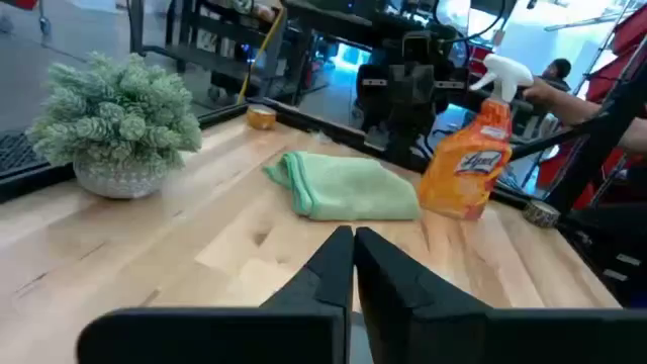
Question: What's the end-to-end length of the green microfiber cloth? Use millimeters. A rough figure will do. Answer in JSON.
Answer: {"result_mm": 221}

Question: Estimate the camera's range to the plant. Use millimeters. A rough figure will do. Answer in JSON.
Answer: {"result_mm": 291}

